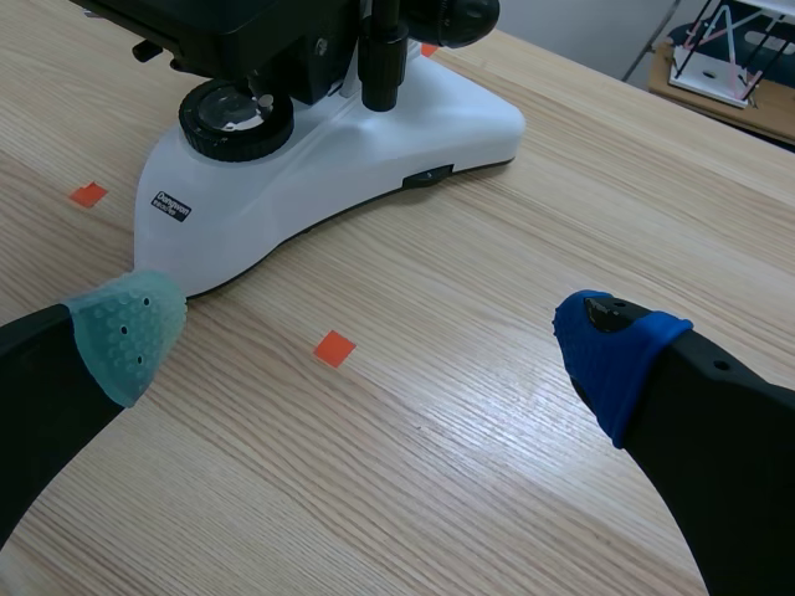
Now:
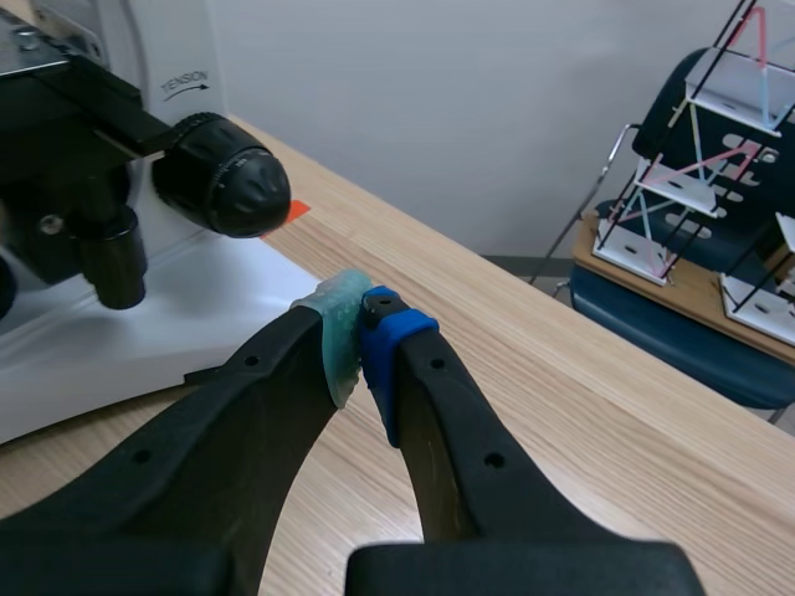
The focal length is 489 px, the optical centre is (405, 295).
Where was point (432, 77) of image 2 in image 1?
out of view
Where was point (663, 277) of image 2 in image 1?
[745, 99]
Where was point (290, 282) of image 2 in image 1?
[477, 96]
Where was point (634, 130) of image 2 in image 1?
out of view
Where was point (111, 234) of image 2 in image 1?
[392, 39]
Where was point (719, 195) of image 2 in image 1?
out of view
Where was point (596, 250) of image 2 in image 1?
[674, 78]
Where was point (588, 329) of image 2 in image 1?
[710, 127]
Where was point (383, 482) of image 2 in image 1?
[569, 248]
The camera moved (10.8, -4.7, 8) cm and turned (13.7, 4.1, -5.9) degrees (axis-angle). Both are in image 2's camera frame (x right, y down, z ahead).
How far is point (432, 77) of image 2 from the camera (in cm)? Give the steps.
Match in image 1: out of view, so can't triangulate
Depth by eye ≈ 101.2 cm
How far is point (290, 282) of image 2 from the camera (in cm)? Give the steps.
Match in image 1: (477, 96)
Lens distortion: small
With the camera's turn undone = (477, 96) rotated by (-13.7, -4.1, 5.9) degrees = (451, 229)
Disparity in x = 451 - 290 = 161 px
Pixels from centre = 451 - 405 = 46 px
Depth = (focal length · move right - pixels from centre · move ahead) / disparity = (489 · 10.8 - 46 · 8) / 161 = (5281.2 - 368) / 161 = 4913.2 / 161 = 30.5 cm
